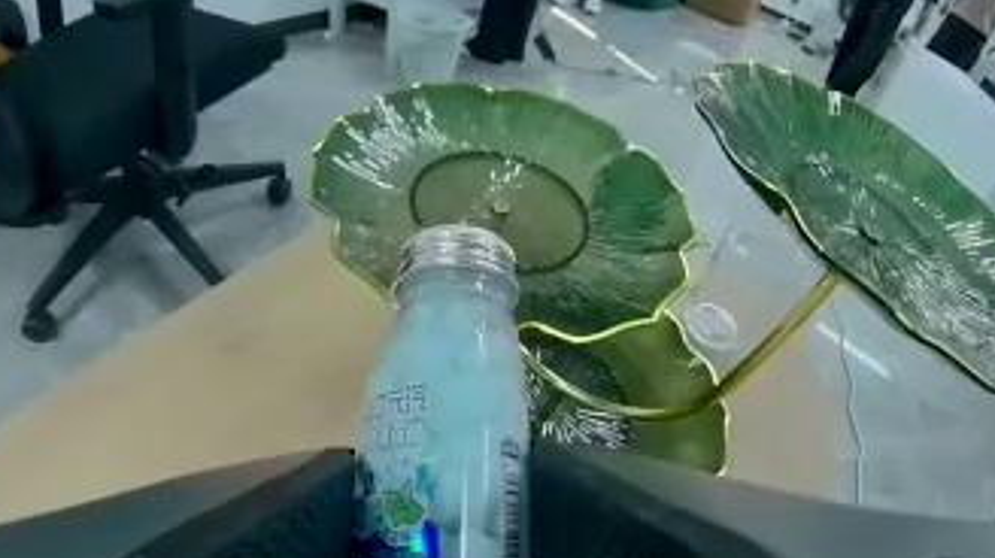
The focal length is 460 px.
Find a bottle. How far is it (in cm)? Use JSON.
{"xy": [441, 447], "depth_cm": 8.9}
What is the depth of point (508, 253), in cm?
11.4
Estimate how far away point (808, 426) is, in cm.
32.1
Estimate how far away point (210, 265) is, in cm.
83.1
